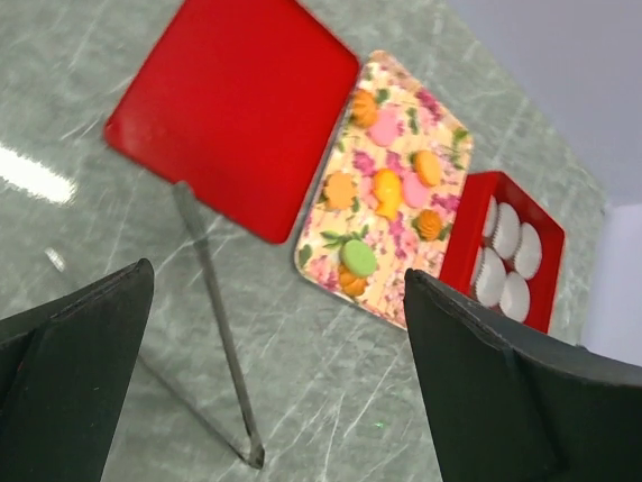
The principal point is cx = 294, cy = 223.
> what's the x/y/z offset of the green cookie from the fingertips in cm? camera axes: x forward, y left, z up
(33.7, -7.5, -1.7)
